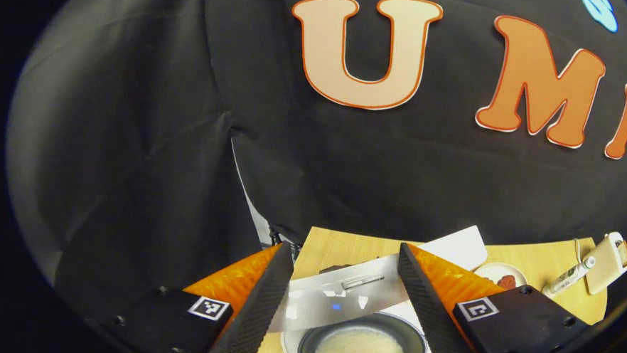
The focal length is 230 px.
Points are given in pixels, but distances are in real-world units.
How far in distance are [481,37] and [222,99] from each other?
75.4cm

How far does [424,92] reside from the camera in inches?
15.99

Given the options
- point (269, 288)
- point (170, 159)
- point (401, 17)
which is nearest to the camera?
point (269, 288)

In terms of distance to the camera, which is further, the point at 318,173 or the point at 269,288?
the point at 318,173

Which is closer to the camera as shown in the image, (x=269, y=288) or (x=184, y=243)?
(x=269, y=288)

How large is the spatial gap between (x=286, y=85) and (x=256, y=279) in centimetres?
61.5

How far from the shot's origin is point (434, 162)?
0.478m

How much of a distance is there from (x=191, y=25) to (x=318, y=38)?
0.410 m

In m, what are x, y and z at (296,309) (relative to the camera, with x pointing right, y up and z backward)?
(-0.015, -0.103, -0.130)

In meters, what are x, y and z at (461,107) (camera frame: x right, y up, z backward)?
(0.305, 0.159, -0.378)

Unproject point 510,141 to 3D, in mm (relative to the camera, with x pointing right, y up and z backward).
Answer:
(427, 78, -354)

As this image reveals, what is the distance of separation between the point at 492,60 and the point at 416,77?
0.176 meters

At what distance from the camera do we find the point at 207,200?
68.1cm

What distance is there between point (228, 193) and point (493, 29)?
36.56 inches

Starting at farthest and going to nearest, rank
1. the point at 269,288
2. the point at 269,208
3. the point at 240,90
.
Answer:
the point at 269,208 → the point at 240,90 → the point at 269,288

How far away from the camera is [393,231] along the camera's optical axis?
2.237 ft

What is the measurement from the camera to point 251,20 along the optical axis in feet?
1.655

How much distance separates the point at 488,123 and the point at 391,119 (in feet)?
0.742

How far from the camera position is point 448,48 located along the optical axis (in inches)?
12.76

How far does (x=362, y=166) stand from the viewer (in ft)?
1.936

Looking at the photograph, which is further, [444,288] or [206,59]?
[206,59]

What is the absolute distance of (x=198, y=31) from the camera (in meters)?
0.496

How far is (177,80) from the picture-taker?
1.624 ft
